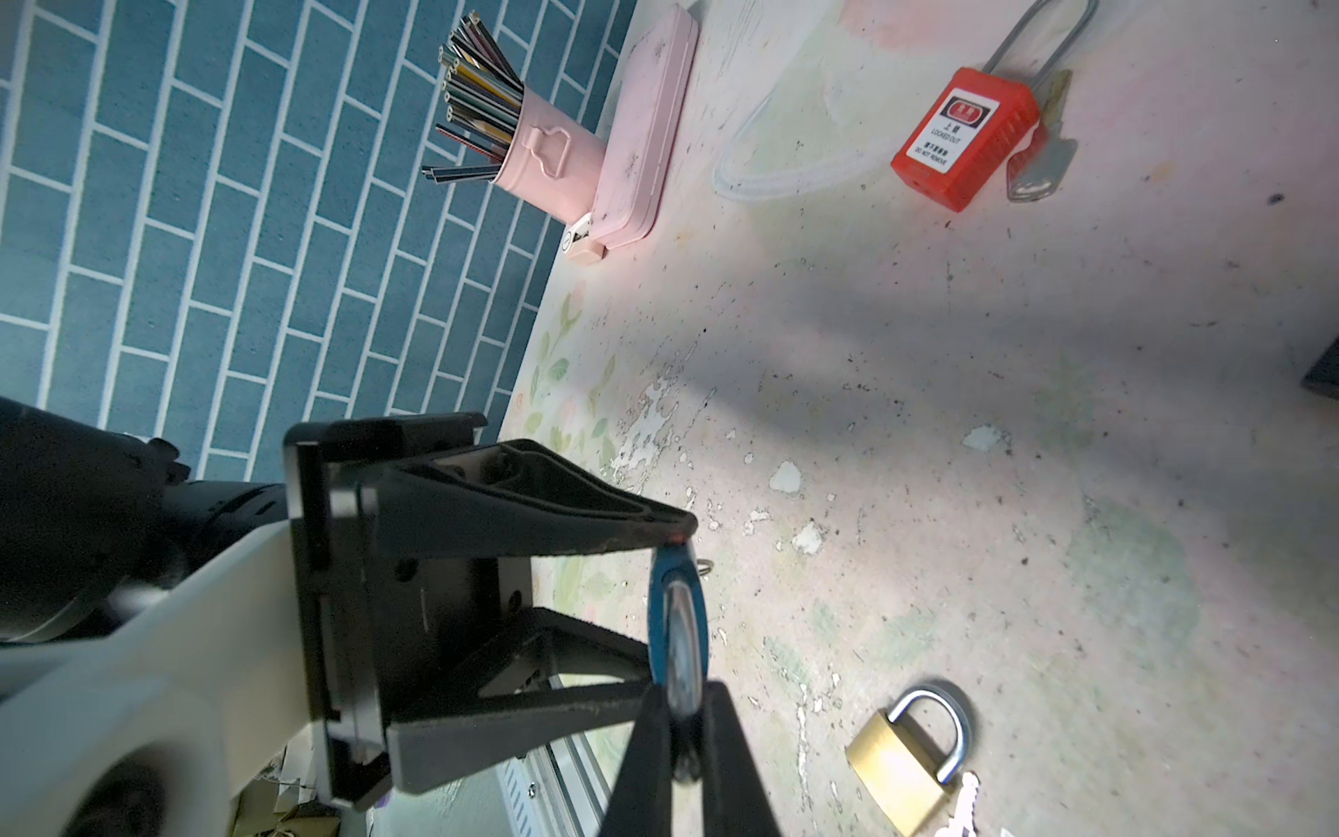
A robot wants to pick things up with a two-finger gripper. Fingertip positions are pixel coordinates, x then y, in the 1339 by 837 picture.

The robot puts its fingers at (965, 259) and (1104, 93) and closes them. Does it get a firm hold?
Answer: No

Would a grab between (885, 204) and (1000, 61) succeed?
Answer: Yes

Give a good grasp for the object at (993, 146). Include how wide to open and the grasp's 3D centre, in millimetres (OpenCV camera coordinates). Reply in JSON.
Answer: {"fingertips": [[909, 218], [1029, 73]], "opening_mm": 68, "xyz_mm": [135, -128, 224]}

